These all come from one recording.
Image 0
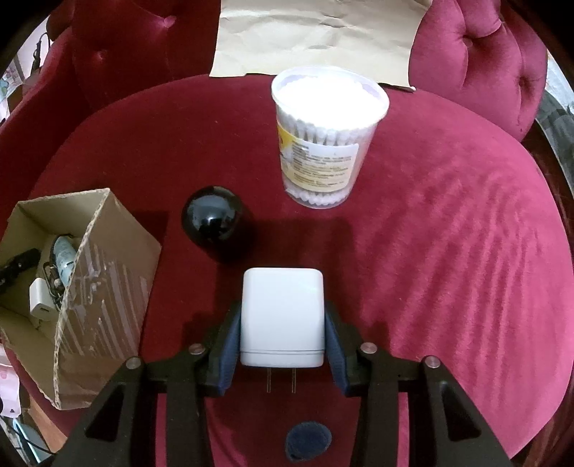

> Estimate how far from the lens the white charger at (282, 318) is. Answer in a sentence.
It's 10.1 centimetres away.
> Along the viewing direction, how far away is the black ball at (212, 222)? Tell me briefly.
Approximately 11.2 centimetres.
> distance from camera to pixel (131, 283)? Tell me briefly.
About 10.9 centimetres from the camera.
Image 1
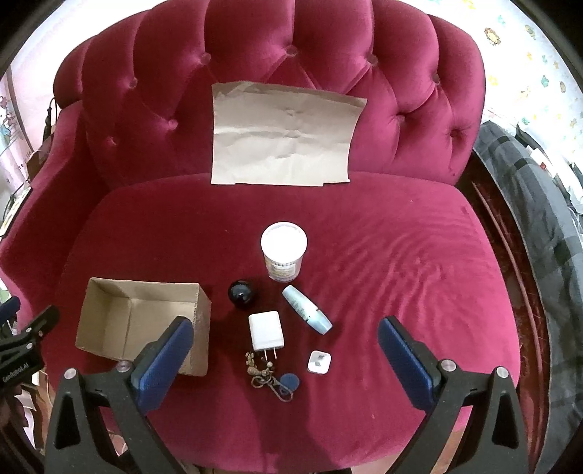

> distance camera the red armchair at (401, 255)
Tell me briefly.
Roughly 37.8 centimetres.
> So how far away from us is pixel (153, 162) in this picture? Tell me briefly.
About 46.2 centimetres.
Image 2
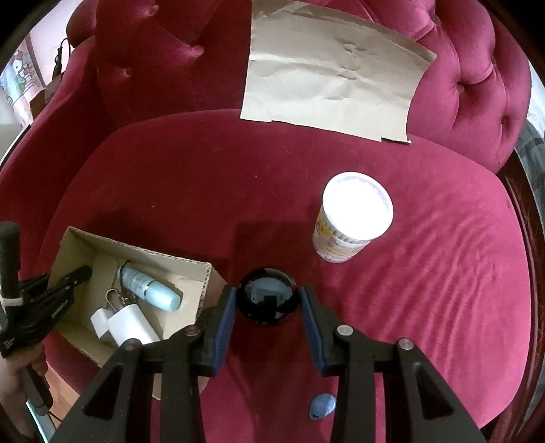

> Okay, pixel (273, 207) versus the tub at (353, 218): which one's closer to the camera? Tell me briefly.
Should be the tub at (353, 218).
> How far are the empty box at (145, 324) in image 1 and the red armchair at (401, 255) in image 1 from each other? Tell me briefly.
~46.0 centimetres
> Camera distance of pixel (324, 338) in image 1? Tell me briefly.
About 30.6 centimetres.
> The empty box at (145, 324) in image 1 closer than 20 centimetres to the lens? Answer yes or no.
no
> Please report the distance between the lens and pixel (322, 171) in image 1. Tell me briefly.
Estimated at 47.1 centimetres.
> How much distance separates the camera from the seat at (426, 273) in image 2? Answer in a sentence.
That's 20.2 centimetres.
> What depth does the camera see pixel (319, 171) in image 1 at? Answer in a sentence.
That's 47.0 centimetres.
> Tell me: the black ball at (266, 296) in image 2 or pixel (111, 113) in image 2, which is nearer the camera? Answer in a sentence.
The black ball at (266, 296) in image 2 is the nearer one.
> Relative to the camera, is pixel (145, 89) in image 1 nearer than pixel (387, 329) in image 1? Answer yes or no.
no
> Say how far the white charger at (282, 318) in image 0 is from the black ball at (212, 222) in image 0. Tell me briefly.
Roughly 6.1 centimetres in a straight line.
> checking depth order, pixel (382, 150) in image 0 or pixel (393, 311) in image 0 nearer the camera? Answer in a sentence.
I'd say pixel (393, 311) in image 0.
